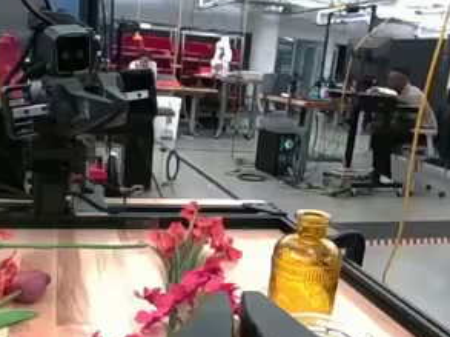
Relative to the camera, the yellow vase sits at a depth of 44.3 cm.
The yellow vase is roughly 6.0 cm across.
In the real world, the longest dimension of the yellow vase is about 9.1 cm.
